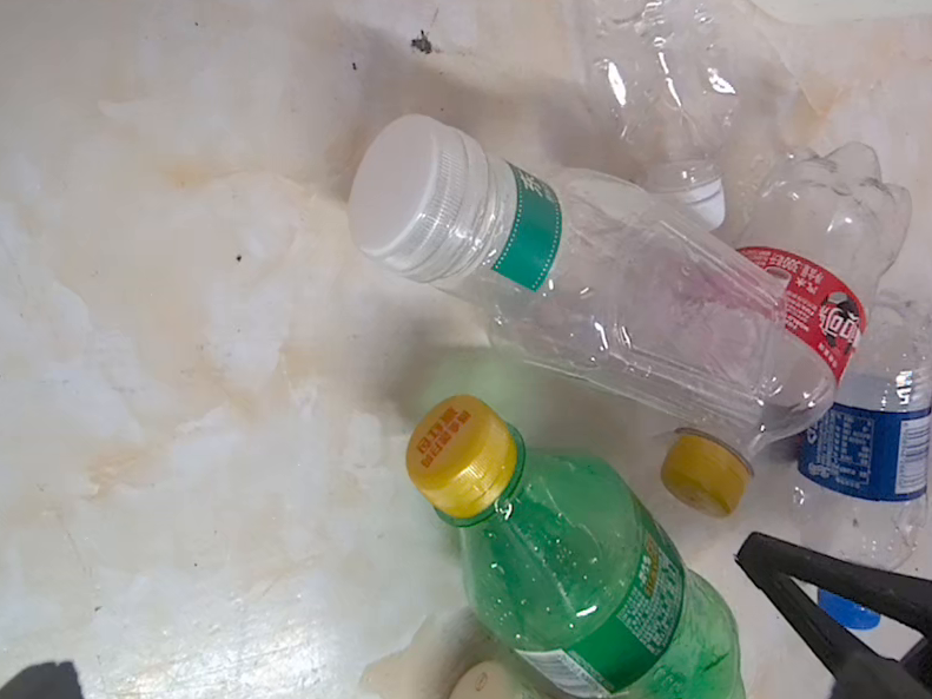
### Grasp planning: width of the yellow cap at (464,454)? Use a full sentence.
The breadth of the yellow cap at (464,454) is about 3 centimetres.

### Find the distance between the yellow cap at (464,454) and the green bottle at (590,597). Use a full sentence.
The yellow cap at (464,454) and the green bottle at (590,597) sit about 6 centimetres from each other.

